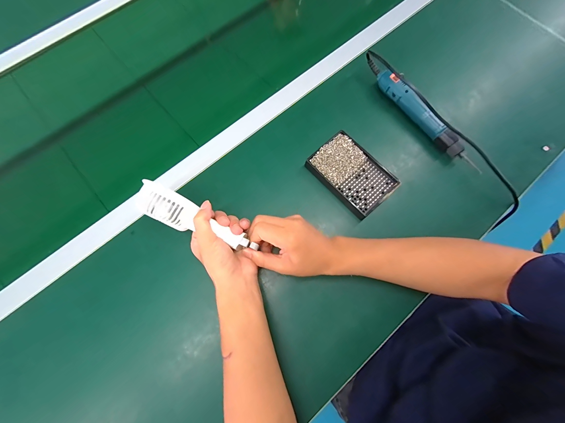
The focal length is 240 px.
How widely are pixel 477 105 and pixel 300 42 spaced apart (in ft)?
3.875

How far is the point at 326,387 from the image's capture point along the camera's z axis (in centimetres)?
34.6

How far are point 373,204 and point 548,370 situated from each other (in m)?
0.268

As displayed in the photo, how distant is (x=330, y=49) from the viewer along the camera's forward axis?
1377mm

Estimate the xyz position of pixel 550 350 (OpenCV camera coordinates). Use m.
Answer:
(0.303, 0.158, 0.275)

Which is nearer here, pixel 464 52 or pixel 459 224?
pixel 459 224

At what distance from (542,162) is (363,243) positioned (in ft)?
1.209

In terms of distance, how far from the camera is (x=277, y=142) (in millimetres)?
438

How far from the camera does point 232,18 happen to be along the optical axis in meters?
1.263

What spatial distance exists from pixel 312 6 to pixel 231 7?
419 millimetres

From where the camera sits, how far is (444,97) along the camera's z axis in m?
0.461

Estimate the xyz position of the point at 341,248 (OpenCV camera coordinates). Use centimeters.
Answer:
(8.4, 5.2, 34.4)

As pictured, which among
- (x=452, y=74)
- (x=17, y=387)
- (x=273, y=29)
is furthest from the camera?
(x=273, y=29)

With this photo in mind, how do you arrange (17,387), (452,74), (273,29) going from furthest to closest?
(273,29)
(452,74)
(17,387)

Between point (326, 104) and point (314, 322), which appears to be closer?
point (314, 322)

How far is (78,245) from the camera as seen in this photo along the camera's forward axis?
1.062 feet

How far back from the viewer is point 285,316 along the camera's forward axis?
0.373 metres

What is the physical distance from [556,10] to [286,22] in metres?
1.071

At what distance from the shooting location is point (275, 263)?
0.330m

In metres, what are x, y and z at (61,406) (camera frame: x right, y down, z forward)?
(-0.304, 0.269, 0.335)

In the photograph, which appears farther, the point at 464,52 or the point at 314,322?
the point at 464,52

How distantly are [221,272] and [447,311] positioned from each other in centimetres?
37.5

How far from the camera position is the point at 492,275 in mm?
304
